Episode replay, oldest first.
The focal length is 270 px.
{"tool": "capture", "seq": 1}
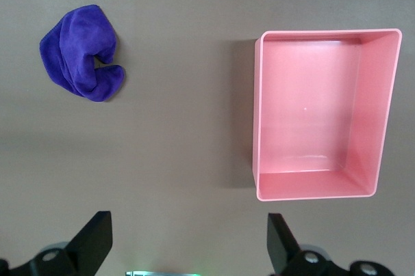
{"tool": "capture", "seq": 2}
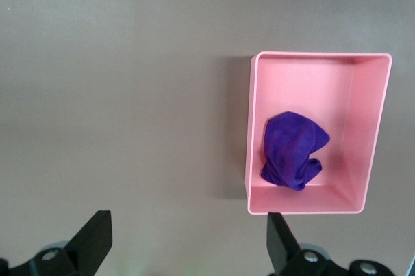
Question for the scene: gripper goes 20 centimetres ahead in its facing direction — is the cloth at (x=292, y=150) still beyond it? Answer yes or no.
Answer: Yes.
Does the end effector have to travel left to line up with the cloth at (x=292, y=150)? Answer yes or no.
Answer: No.
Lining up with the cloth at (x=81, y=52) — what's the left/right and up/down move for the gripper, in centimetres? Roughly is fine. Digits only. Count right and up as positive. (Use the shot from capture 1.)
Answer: -21, +15
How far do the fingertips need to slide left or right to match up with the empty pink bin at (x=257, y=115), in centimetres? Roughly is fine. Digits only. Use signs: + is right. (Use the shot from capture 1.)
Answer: +10
